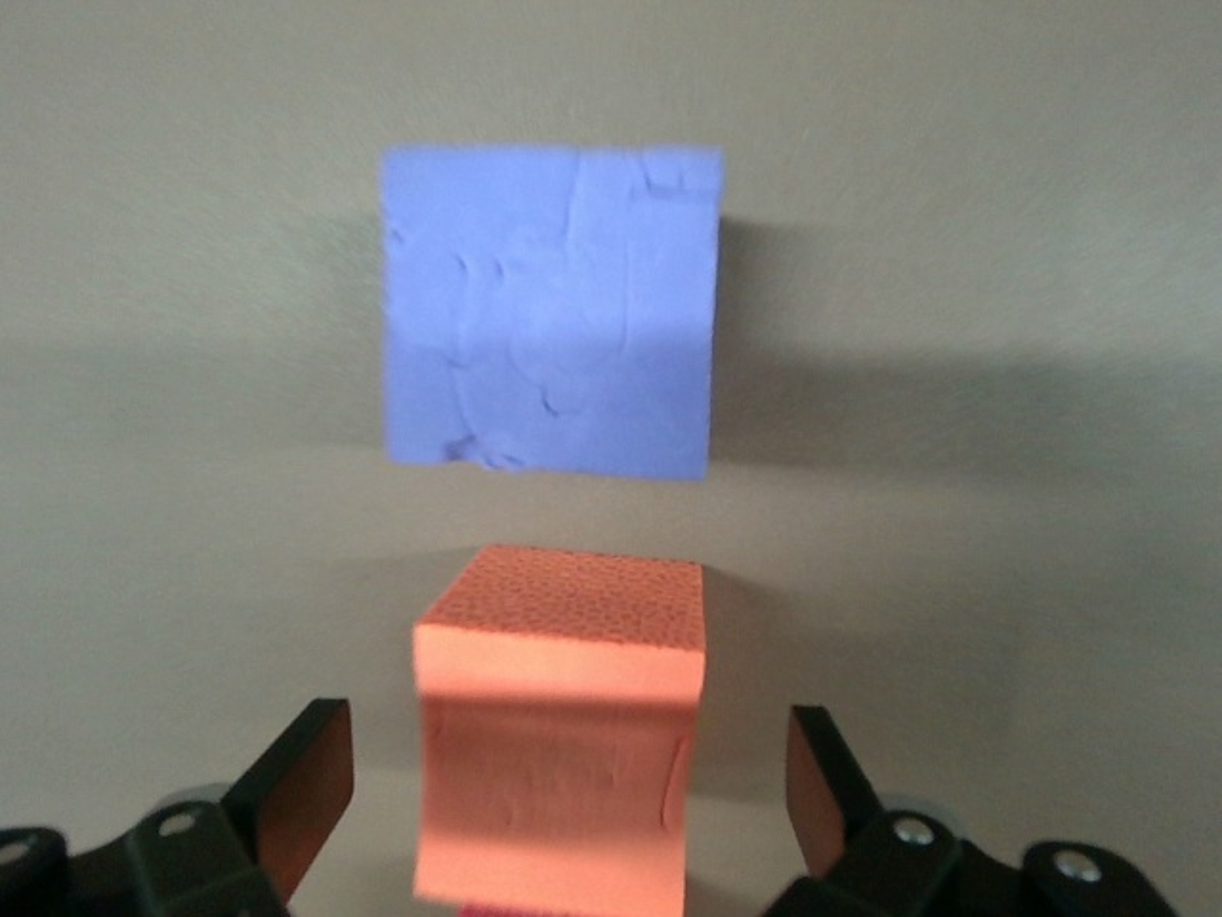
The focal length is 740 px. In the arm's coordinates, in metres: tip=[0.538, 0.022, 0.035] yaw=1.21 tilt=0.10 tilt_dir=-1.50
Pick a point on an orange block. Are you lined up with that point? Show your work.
Orange block: pixel (558, 747)
Spot straight below the gripper: (570, 746)
Error right in the picture ≈ 0.000 m
Error up in the picture ≈ 0.006 m
Picture right, in the arm's axes = (cos(yaw), sin(yaw)) = (cos(1.21), sin(1.21)) = (0.353, 0.936)
Picture up, in the arm's axes = (-sin(yaw), cos(yaw)) = (-0.936, 0.353)
Move = error right × picture right + error up × picture up = 0.000 × (0.353, 0.936) + 0.006 × (-0.936, 0.353) = (-0.006, 0.002) m
Goal = tip + move = (0.538, 0.022) + (-0.006, 0.002) = (0.532, 0.024) m
Distance to move = √((-0.006)² + 0.002²) = 0.006 m
Lined up (within 0.02 m)? 0.006 < 0.02, so yes
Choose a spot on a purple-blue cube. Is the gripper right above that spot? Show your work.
Purple-blue cube: pixel (550, 308)
Spot straight below the gripper: (570, 746)
Error right in the picture ≈ 0.002 m
Error up in the picture ≈ 0.094 m
Picture right, in the arm's axes = (cos(yaw), sin(yaw)) = (cos(1.21), sin(1.21)) = (0.353, 0.936)
Picture up, in the arm's axes = (-sin(yaw), cos(yaw)) = (-0.936, 0.353)
Move = error right × picture right + error up × picture up = 0.002 × (0.353, 0.936) + 0.094 × (-0.936, 0.353) = (-0.087, 0.035) m
Goal = tip + move = (0.538, 0.022) + (-0.087, 0.035) = (0.451, 0.057) m
Distance to move = √((-0.087)² + 0.035²) = 0.094 m
Lined up (within 0.02 m)? 0.094 ≥ 0.02, so no
